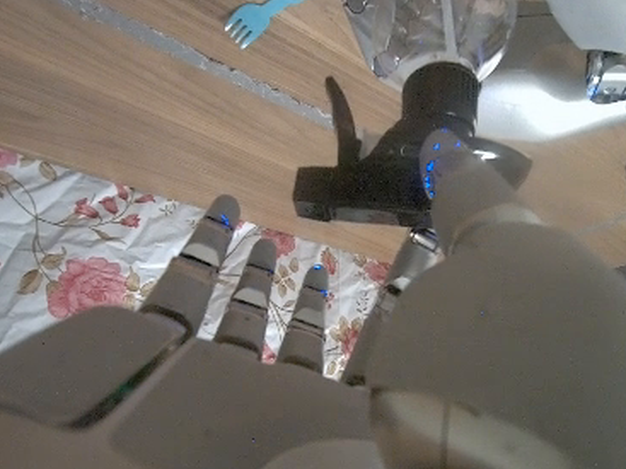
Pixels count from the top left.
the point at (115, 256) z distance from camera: 520 millimeters
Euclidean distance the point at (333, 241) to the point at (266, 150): 251 millimeters
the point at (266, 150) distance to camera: 466 millimeters
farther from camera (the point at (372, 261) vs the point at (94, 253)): the point at (372, 261)
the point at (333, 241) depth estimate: 676 millimeters
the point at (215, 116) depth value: 423 millimeters
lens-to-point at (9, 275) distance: 461 millimeters
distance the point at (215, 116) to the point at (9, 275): 291 millimeters
